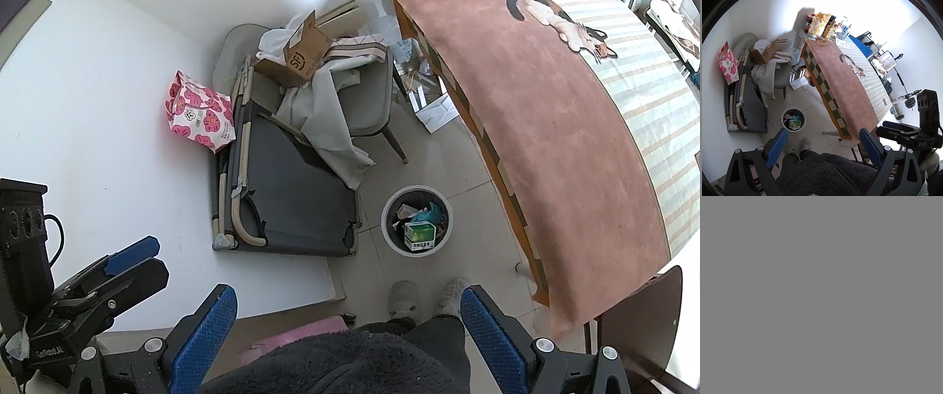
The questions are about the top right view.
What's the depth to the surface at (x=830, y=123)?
127.7 cm
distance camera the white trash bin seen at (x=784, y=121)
87.5 cm
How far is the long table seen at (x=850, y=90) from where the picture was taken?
63.9 cm
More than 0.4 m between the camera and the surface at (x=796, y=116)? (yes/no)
yes
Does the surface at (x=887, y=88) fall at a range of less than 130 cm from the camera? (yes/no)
no
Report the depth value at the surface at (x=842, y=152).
120.4 cm
